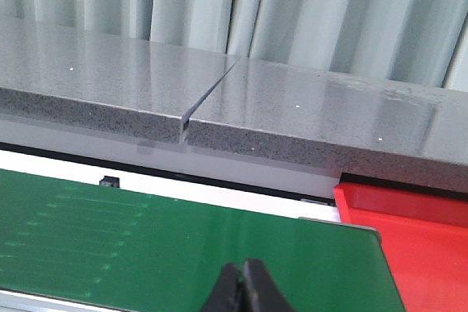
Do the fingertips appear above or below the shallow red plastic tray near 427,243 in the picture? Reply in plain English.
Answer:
In the picture, the fingertips are below the shallow red plastic tray near 427,243.
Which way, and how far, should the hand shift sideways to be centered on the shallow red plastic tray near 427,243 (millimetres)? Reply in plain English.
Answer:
To line the gripper up with the shallow red plastic tray near 427,243, it needs to move 229 mm to the right.
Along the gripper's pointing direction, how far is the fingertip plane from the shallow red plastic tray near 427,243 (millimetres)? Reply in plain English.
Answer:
The axial distance from the jaws to the shallow red plastic tray near 427,243 is 331 mm.
